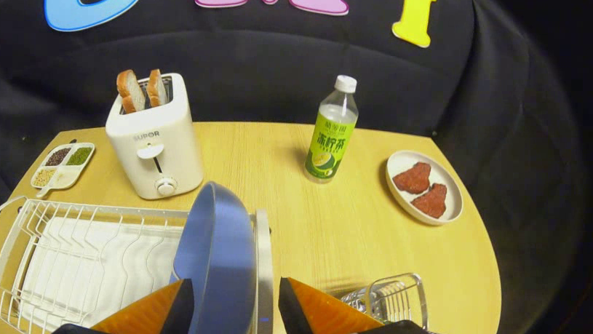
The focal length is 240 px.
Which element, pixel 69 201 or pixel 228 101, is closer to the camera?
pixel 69 201

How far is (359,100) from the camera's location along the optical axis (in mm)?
643

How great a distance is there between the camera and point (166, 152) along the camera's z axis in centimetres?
28.0

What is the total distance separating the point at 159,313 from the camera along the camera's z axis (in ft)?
0.26

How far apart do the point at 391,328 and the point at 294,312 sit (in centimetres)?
5.2

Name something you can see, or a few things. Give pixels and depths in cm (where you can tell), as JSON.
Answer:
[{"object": "small wire basket", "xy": [395, 297]}, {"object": "wooden table", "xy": [336, 236], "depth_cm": 34.9}, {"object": "white toaster", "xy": [154, 142], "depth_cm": 26.0}, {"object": "blue plate", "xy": [223, 259]}, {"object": "green-labelled bottle", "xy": [332, 131], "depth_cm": 34.6}, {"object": "white wire dish rack", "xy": [58, 259]}]

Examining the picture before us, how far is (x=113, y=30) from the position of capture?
1.060 feet

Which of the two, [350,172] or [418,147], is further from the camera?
[418,147]

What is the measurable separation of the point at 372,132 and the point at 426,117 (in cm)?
34.2

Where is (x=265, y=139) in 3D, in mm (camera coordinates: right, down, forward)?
(-65, -68, 502)

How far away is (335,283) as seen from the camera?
0.29 metres

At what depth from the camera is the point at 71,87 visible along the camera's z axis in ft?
1.23

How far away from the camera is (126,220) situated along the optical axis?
0.29 m

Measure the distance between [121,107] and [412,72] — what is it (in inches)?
28.98

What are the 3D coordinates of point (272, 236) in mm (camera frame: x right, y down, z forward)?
(-32, 115, 330)

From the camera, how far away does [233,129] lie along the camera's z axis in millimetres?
517

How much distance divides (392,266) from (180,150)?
371mm

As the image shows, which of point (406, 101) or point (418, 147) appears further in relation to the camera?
point (406, 101)
